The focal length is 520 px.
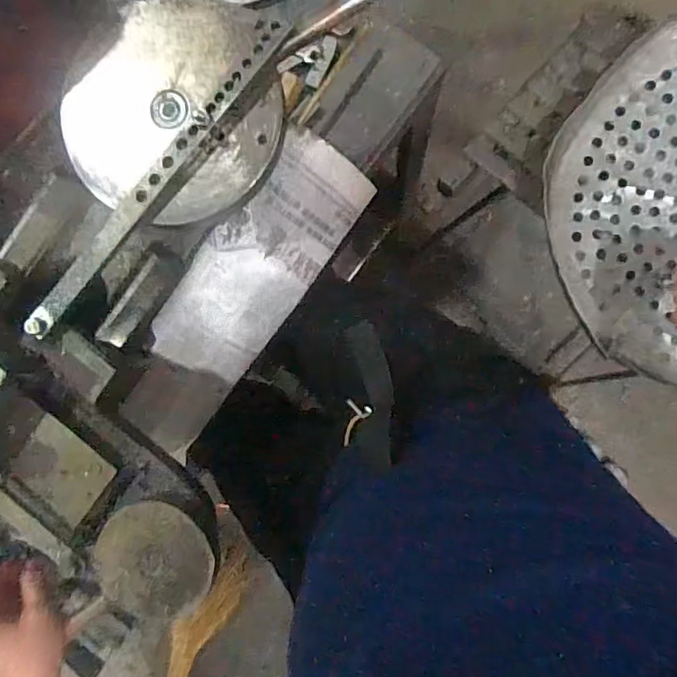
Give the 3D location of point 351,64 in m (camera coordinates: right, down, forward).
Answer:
(0.013, -0.294, 0.573)

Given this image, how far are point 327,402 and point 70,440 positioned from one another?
0.278 meters

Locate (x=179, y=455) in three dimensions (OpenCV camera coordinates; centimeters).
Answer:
(-18.9, 14.0, 61.4)

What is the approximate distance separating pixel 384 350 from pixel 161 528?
28.2 cm

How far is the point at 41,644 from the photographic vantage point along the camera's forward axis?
0.413 metres

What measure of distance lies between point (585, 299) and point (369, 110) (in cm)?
30.5

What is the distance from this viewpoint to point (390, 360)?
0.558 metres

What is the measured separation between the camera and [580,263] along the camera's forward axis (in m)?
0.564

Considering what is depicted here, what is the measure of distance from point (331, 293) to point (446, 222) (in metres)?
0.150

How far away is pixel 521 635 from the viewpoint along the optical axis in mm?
406

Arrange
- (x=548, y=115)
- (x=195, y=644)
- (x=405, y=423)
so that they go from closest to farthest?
1. (x=405, y=423)
2. (x=548, y=115)
3. (x=195, y=644)

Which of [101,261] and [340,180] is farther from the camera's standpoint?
[340,180]

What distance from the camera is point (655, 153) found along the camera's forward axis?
565 mm

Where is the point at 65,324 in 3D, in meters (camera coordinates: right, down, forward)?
(-0.239, -0.013, 0.451)

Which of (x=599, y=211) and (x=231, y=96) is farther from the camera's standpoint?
(x=599, y=211)

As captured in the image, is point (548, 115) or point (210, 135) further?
point (548, 115)

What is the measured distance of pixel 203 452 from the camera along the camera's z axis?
26.82 inches

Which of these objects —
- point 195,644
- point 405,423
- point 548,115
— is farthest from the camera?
point 195,644

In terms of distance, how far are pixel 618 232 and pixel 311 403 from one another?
379mm

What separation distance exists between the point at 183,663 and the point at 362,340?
1.196m

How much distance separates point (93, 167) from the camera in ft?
1.465

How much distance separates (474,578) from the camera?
1.439 ft

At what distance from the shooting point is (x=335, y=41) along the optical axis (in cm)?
57.0
